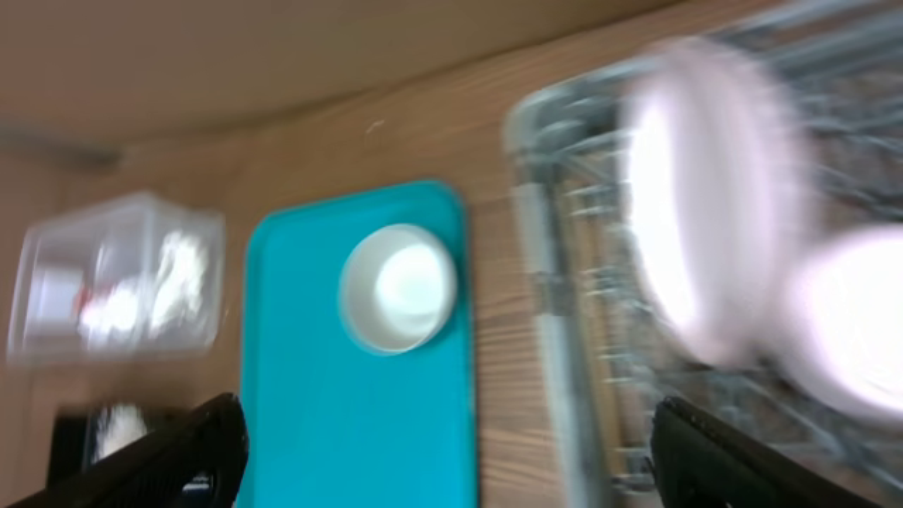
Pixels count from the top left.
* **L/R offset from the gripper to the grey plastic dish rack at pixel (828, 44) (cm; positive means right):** 25.4
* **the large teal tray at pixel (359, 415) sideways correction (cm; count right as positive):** -9.6
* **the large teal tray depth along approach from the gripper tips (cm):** 29.6
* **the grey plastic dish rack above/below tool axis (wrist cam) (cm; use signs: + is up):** 7.2
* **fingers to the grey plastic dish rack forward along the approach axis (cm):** 26.4
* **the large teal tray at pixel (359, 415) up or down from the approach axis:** down
